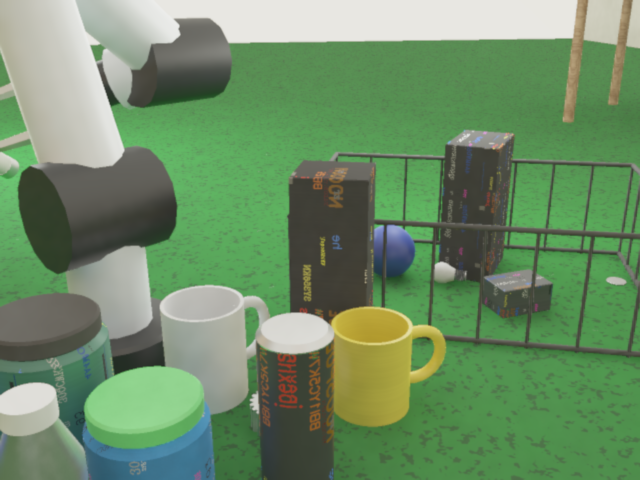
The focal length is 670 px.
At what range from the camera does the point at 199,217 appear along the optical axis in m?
1.095

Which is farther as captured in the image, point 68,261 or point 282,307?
point 282,307

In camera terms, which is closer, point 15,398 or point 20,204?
point 15,398

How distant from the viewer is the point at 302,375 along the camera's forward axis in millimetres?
433

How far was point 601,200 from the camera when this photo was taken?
1.169 metres

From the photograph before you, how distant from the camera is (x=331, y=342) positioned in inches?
17.41

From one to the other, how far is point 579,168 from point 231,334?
1.035 meters

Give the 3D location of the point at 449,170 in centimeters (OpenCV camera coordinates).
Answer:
(15.7, -8.4, 81.5)

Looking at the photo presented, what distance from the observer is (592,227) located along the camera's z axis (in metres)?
1.037

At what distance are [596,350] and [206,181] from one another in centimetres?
83.3

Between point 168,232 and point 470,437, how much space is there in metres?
0.335

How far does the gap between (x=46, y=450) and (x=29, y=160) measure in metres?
1.255

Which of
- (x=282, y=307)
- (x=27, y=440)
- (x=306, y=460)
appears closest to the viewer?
(x=27, y=440)

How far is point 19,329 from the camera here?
45.8cm

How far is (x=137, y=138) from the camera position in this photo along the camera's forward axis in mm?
1688

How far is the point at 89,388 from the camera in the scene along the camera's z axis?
470mm

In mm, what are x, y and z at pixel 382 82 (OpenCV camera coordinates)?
(250, -629, 2679)
